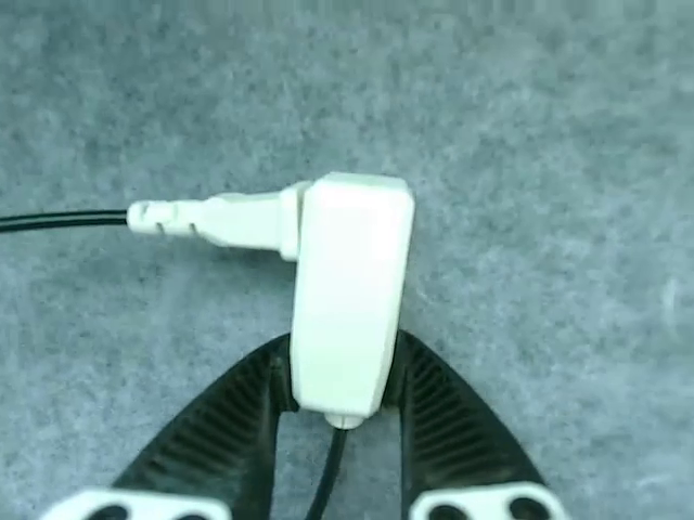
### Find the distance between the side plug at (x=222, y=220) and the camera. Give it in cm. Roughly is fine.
It's 11 centimetres away.

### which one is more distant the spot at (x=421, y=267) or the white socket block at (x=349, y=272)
Farther: the spot at (x=421, y=267)

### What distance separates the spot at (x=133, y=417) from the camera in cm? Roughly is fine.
It's about 16 centimetres away.

